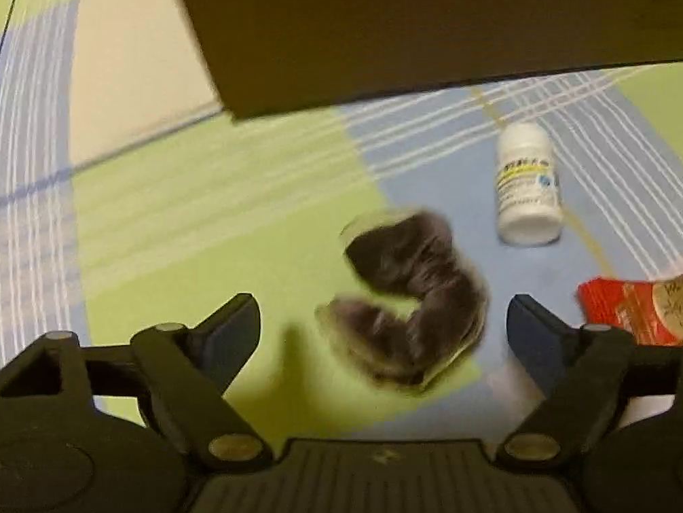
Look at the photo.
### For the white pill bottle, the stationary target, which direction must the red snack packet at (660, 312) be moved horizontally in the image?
Left

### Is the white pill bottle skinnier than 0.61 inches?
No

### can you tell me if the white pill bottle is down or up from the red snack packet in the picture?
Up

